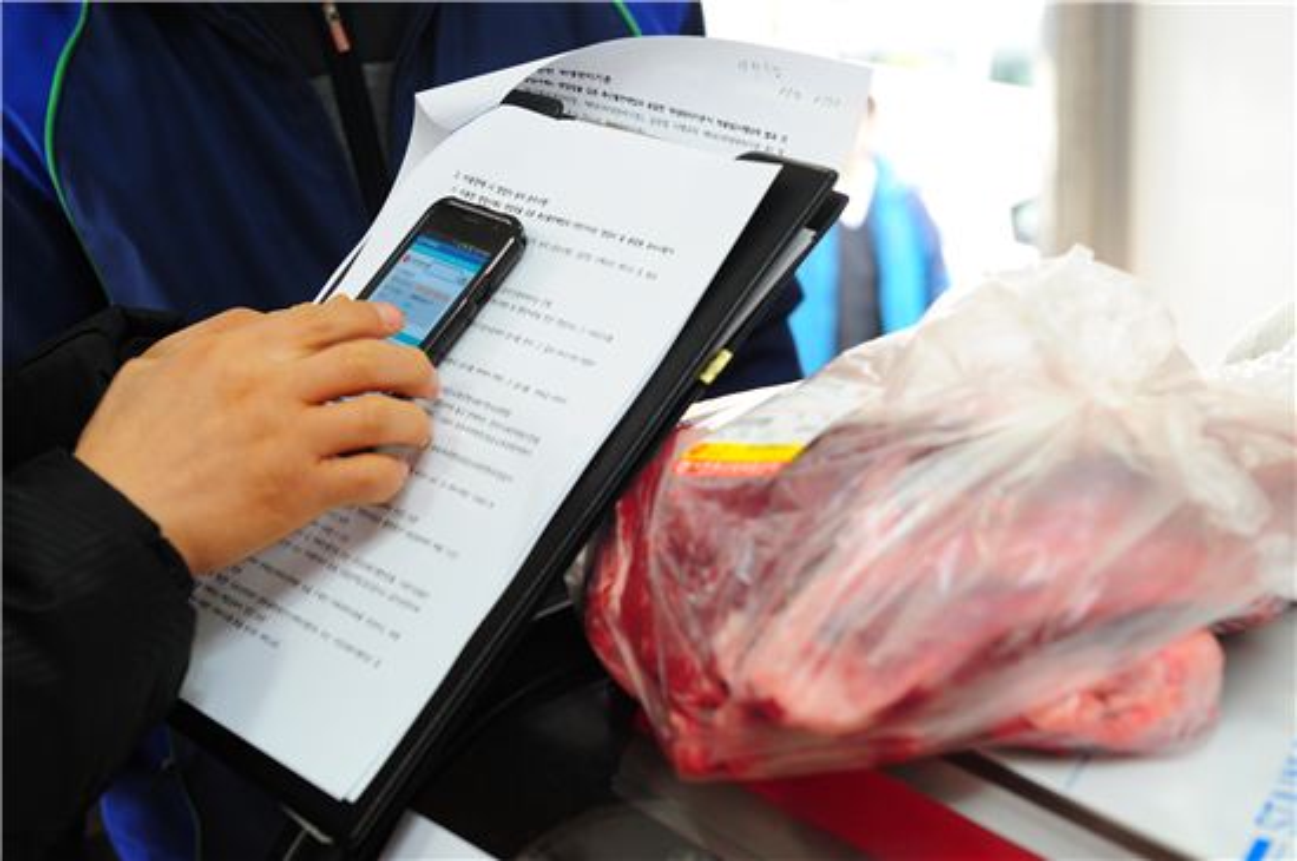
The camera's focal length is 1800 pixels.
Q: distance camera the black clipboard at pixel <569, 524>
(in meters) Round it. Leave out the unit.
A: 0.66
Q: What's the z-distance of the black smartphone at pixel <446, 272> from the camera? (in meters) Round it. Leave out the unit.
A: 0.73
Q: Does the spot at <484, 107> appear closer to the camera than the spot at <793, 494> in this picture?
A: No
Q: Estimate the true distance between the printed document at pixel <494, 444> and the black clipboard at pixel <569, 524>. (in meters) Round it. Leave out the unit.
A: 0.05
